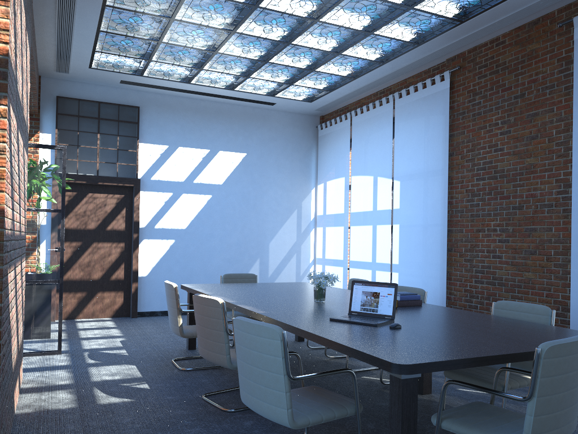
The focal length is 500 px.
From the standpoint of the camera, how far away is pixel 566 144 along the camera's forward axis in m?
5.37

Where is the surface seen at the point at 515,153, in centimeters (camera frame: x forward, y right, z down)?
(596, 270, -100)

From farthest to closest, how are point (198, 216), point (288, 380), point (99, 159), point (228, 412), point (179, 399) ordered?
point (198, 216) > point (99, 159) > point (179, 399) > point (228, 412) > point (288, 380)

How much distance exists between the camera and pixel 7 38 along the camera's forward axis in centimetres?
268

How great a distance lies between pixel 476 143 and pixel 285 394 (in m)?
4.99

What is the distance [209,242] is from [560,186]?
5988 millimetres

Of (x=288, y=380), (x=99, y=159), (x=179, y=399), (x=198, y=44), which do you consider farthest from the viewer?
(x=99, y=159)

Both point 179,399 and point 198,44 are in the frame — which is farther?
point 198,44

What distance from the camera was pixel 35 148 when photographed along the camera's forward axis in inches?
229

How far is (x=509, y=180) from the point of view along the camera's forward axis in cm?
603

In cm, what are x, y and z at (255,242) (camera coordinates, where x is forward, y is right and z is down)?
(980, -65, 11)

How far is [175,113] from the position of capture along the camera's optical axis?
912 cm

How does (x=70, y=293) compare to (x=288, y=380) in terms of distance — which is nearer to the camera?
(x=288, y=380)

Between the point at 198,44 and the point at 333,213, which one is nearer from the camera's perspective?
the point at 198,44

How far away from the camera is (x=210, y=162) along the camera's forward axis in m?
9.41

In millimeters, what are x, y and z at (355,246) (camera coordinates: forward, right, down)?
(8936, 1185, 173)

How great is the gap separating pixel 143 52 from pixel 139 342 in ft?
13.2

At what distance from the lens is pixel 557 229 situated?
5439 mm

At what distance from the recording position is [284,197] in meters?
10.1

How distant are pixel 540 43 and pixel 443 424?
4771 millimetres

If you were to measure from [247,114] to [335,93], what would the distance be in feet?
6.15

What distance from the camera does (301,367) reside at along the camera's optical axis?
3422mm

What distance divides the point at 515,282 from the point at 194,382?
385 cm
